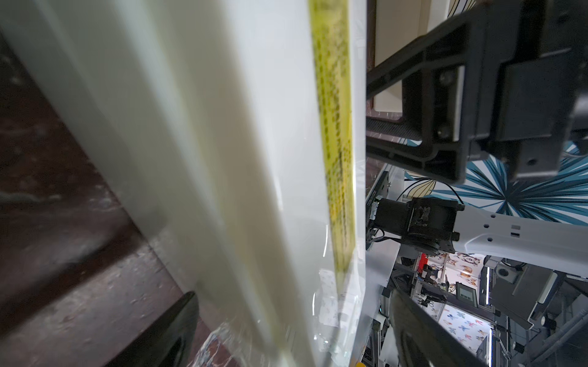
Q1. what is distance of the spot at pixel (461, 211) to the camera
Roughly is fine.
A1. 14 inches.

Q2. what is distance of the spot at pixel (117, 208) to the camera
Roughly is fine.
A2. 4 inches.

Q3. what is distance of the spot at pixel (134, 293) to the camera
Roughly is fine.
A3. 4 inches.

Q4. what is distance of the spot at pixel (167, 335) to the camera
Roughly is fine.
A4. 3 inches.

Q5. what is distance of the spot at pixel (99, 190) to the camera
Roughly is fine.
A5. 4 inches.

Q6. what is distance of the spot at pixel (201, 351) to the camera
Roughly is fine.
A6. 6 inches.

